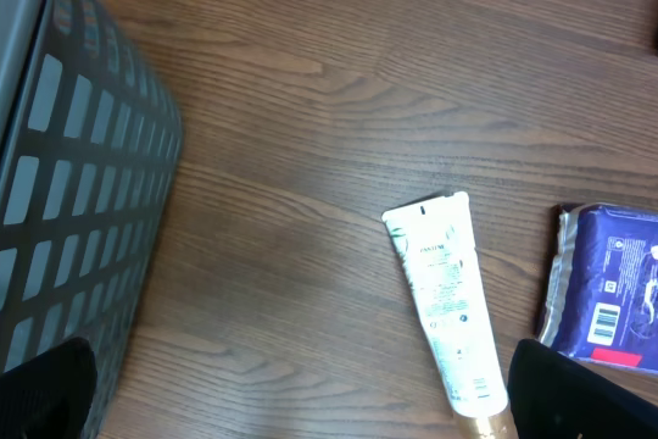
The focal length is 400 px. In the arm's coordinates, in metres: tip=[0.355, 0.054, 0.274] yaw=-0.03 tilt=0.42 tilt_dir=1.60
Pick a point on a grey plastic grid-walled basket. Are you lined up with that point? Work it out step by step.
Grey plastic grid-walled basket: at (87, 156)
Spot straight below the gripper: (302, 246)
Gap right in the picture ≈ -0.100 m
Gap up in the picture ≈ 0.059 m
Picture right, in the arm's axes = (cos(yaw), sin(yaw)) = (cos(-0.03), sin(-0.03)) = (1.000, -0.030)
Picture up, in the arm's axes = (-sin(yaw), cos(yaw)) = (0.030, 1.000)
Move = gap right · picture right + gap up · picture up = -0.100 · (1.000, -0.030) + 0.059 · (0.030, 1.000) = (-0.098, 0.062) m
Target = tip + move = (0.355, 0.054) + (-0.098, 0.062) = (0.257, 0.116) m
Distance to move = √((-0.098)² + 0.062²) = 0.116 m
Lined up (within 0.02 m)? 0.116 ≥ 0.02, so no
